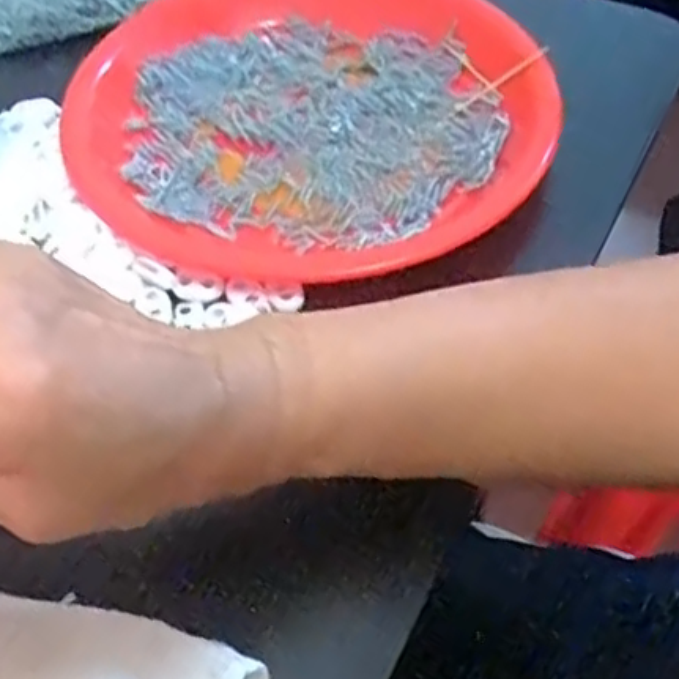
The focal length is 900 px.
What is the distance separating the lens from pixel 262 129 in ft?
1.452

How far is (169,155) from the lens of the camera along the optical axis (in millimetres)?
436

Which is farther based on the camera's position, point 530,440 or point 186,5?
point 186,5

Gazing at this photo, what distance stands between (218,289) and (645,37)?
1.480ft

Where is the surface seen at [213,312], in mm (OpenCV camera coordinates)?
(-52, -11, 374)

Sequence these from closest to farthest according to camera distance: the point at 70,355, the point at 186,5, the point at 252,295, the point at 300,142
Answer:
the point at 70,355
the point at 252,295
the point at 300,142
the point at 186,5

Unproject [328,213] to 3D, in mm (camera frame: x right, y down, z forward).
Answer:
(-5, -57, 408)

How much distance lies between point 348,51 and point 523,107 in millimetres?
107

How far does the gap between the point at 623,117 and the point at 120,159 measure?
1.536 ft

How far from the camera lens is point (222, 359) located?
26.2 cm

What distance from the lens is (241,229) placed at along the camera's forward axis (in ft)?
1.323

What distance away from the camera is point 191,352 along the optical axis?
25.8 centimetres

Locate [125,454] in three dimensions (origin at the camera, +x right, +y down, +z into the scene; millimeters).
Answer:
(-56, 30, 232)

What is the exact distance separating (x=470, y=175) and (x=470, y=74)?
72 millimetres

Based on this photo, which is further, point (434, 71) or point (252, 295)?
point (434, 71)

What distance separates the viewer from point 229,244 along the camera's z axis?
0.396m

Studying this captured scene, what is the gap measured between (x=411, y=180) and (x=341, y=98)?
70 millimetres

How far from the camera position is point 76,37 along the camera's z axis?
50.5 cm

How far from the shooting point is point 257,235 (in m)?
0.401

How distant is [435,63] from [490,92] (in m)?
0.038

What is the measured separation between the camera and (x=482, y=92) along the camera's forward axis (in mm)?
452

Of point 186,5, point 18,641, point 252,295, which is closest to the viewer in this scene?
point 18,641

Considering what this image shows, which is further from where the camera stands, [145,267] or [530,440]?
[145,267]
